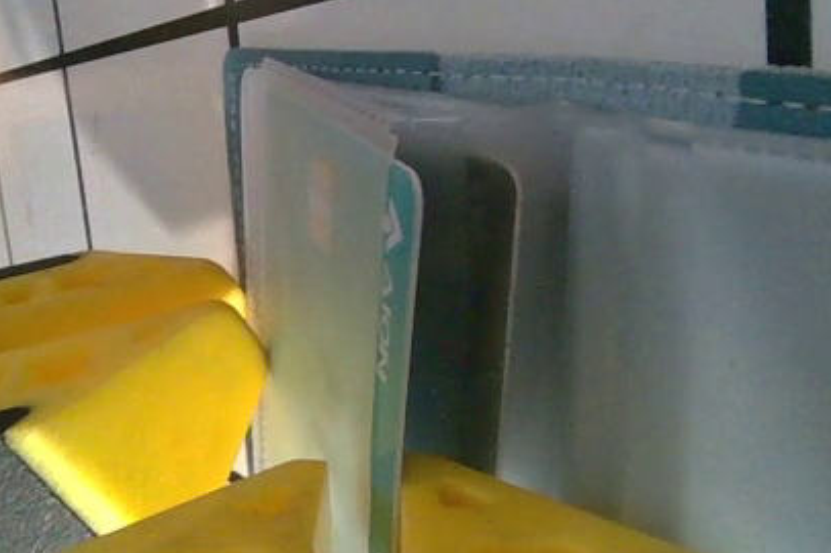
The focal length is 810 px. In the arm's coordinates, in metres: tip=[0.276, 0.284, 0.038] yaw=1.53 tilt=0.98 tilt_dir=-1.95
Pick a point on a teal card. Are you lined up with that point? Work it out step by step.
Teal card: pixel (400, 252)
Where the gripper would land if it went straight down: (357, 499)
Gap right in the picture: about 0.012 m
Gap up in the picture: about 0.032 m
Picture right, in the arm's axes = (cos(yaw), sin(yaw)) = (cos(1.53), sin(1.53)) = (0.041, 0.999)
Picture up, in the arm's axes = (-sin(yaw), cos(yaw)) = (-0.999, 0.041)
Move = gap right * picture right + gap up * picture up = 0.012 * (0.041, 0.999) + 0.032 * (-0.999, 0.041) = (-0.031, 0.013) m
Target = tip + move = (0.276, 0.284) + (-0.031, 0.013) = (0.245, 0.297) m
Distance to move = sqrt((-0.031)^2 + 0.013^2) = 0.034 m
Lined up (within 0.02 m)? 0.034 >= 0.02, so no
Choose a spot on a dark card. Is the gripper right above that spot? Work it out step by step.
Dark card: pixel (473, 295)
Where the gripper would land if it went straight down: (357, 499)
Gap right in the picture: about 0.001 m
Gap up in the picture: about 0.021 m
Picture right, in the arm's axes = (cos(yaw), sin(yaw)) = (cos(1.53), sin(1.53)) = (0.041, 0.999)
Picture up, in the arm's axes = (-sin(yaw), cos(yaw)) = (-0.999, 0.041)
Move = gap right * picture right + gap up * picture up = 0.001 * (0.041, 0.999) + 0.021 * (-0.999, 0.041) = (-0.021, 0.002) m
Target = tip + move = (0.276, 0.284) + (-0.021, 0.002) = (0.255, 0.286) m
Distance to move = sqrt((-0.021)^2 + 0.002^2) = 0.021 m
Lined up (within 0.02 m)? 0.021 >= 0.02, so no
